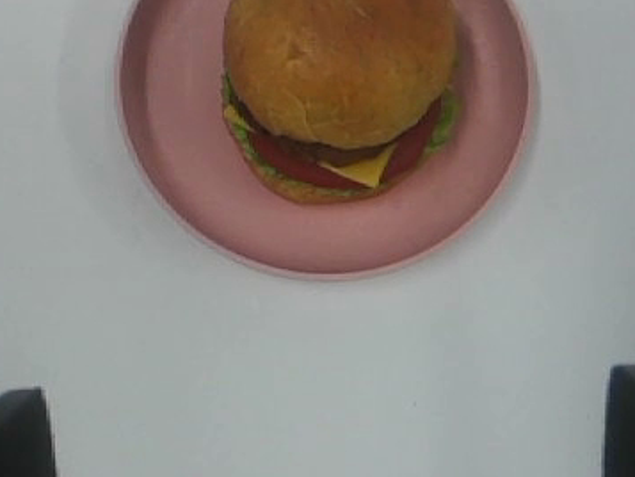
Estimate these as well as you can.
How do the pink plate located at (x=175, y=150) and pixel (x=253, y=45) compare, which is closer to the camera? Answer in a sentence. Out of the pink plate located at (x=175, y=150) and pixel (x=253, y=45), closest to the camera is pixel (x=253, y=45).
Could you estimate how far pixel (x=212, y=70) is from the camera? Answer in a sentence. Along the camera's viewing axis, pixel (x=212, y=70) is 454mm out.
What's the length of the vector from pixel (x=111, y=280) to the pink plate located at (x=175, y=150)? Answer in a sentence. The distance of pixel (x=111, y=280) from the pink plate located at (x=175, y=150) is about 71mm.
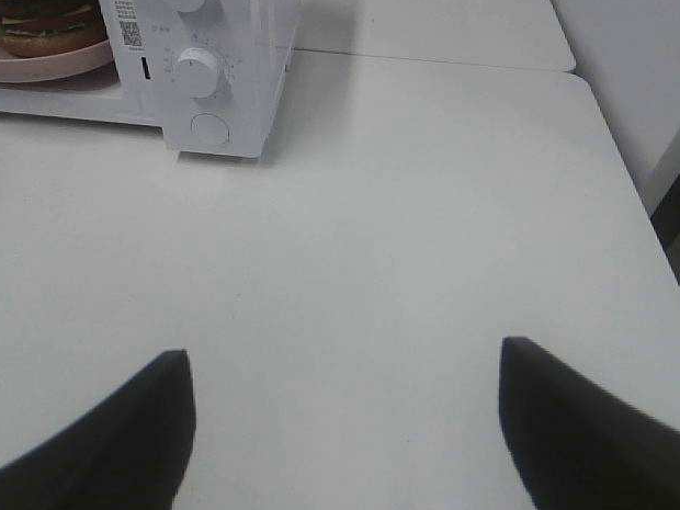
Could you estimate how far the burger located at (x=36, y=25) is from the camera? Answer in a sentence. Along the camera's viewing axis, the burger located at (x=36, y=25) is 479mm out.
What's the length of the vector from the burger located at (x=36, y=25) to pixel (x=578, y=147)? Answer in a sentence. The distance of the burger located at (x=36, y=25) from pixel (x=578, y=147) is about 543mm.
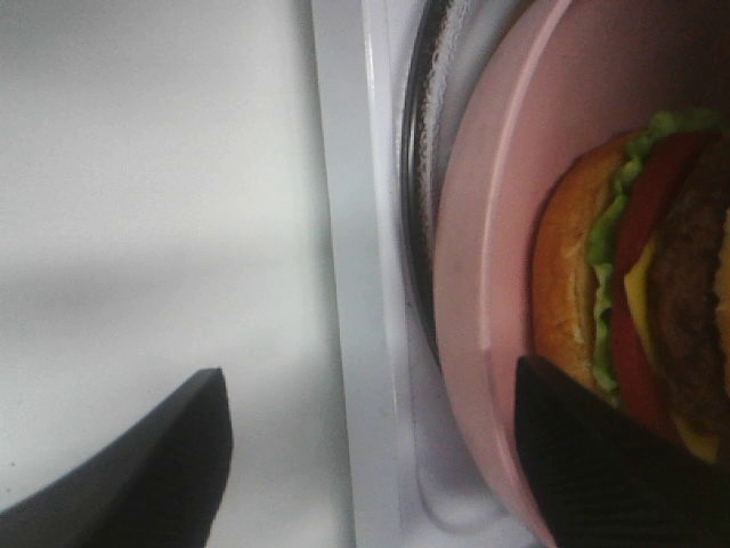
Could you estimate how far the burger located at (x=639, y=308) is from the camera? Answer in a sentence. Along the camera's viewing axis, the burger located at (x=639, y=308) is 163mm out.
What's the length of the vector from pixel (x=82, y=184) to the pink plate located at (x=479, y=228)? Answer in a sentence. The distance of pixel (x=82, y=184) from the pink plate located at (x=479, y=228) is about 112mm.
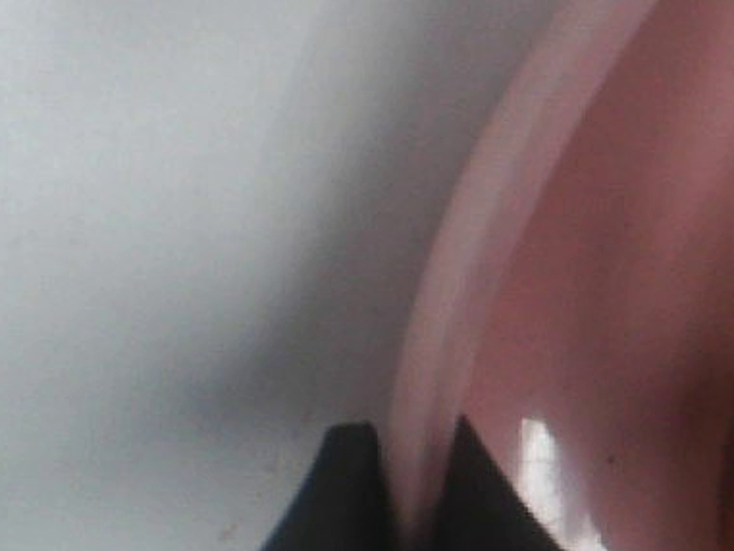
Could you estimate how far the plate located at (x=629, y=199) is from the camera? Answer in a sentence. Along the camera's viewing axis, the plate located at (x=629, y=199) is 130mm out.
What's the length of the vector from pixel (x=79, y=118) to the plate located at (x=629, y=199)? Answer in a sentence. The distance of pixel (x=79, y=118) from the plate located at (x=629, y=199) is about 72mm.
